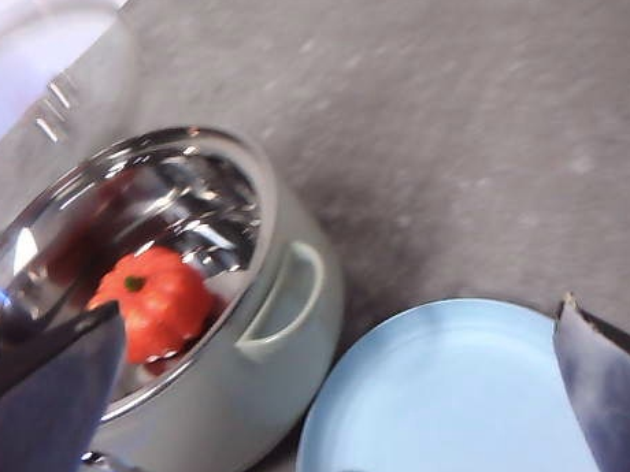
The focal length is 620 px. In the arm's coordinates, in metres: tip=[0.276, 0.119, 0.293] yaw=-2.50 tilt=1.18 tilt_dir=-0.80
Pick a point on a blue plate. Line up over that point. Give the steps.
Blue plate: pixel (445, 408)
Going straight down, the gripper lands: below the image
Gap right in the image ~ -0.016 m
Gap up in the image ~ 0.111 m
Image right, in the arm's axes = (cos(yaw), sin(yaw)) = (cos(-2.50), sin(-2.50)) = (-0.801, -0.598)
Image up, in the arm's axes = (-sin(yaw), cos(yaw)) = (0.598, -0.801)
Move = gap right * image right + gap up * image up = -0.016 * (-0.801, -0.598) + 0.111 * (0.598, -0.801) = (0.079, -0.079) m
Target = tip + move = (0.276, 0.119) + (0.079, -0.079) = (0.355, 0.040) m
Length of the move = sqrt(0.079**2 + (-0.079)**2) = 0.112 m
Lined up to begin with (within 0.02 m)? 0.112 >= 0.02, so no
